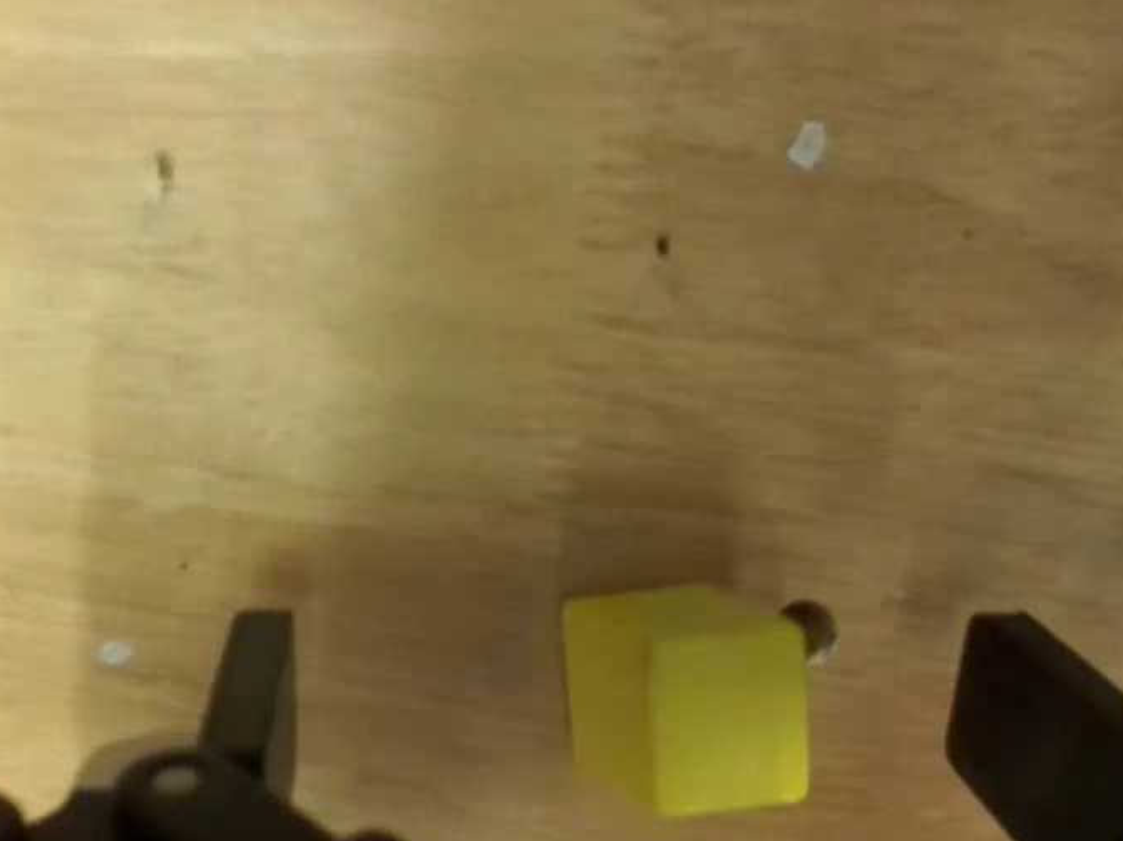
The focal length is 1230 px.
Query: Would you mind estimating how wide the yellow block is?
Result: ~3.4 centimetres
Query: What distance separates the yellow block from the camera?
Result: ~16.3 centimetres
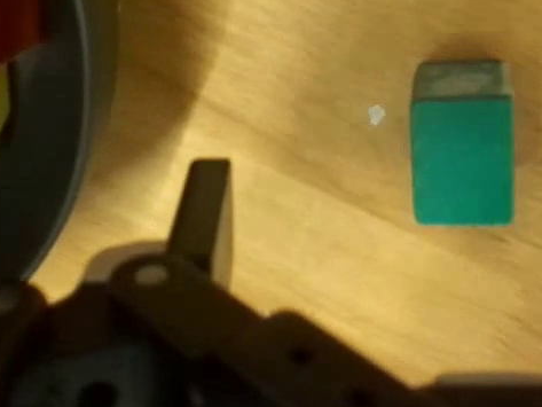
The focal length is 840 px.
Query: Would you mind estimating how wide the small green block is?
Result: ~2.4 centimetres
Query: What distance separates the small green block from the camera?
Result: ~20.0 centimetres
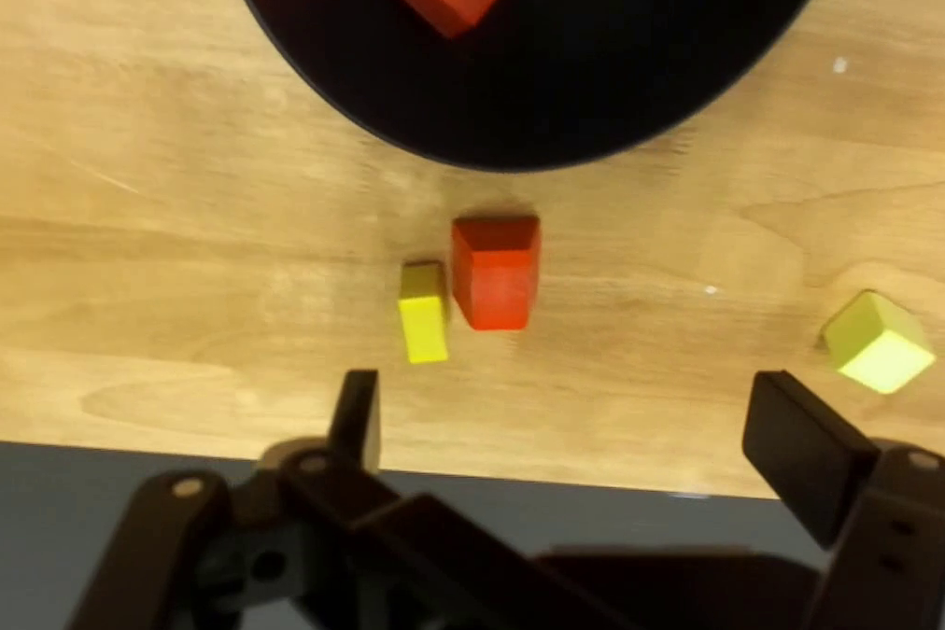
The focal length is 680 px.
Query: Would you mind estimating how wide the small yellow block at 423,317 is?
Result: ~2.0 centimetres
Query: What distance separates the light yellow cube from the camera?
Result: ~31.0 centimetres
